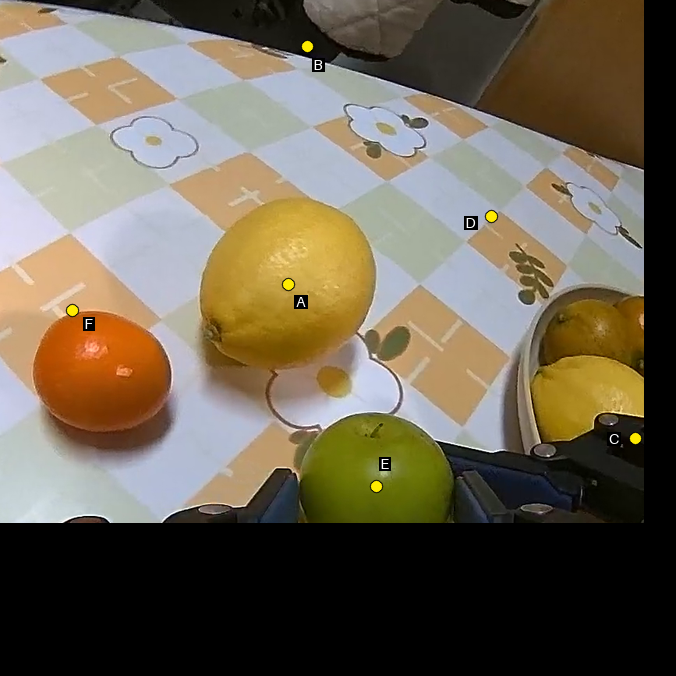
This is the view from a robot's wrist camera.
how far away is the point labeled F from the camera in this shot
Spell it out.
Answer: Nineteen centimetres.
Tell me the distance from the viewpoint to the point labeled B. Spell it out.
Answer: Ninety-seven centimetres.
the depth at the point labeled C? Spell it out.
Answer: Fifteen centimetres.
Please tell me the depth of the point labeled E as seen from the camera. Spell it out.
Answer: Thirteen centimetres.
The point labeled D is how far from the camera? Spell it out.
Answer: Thirty-four centimetres.
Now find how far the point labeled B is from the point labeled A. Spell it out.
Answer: Eighty-eight centimetres.
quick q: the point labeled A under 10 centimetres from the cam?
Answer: No.
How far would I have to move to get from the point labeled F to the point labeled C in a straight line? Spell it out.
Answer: Nineteen centimetres.
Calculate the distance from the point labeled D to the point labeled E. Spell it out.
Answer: Twenty-four centimetres.
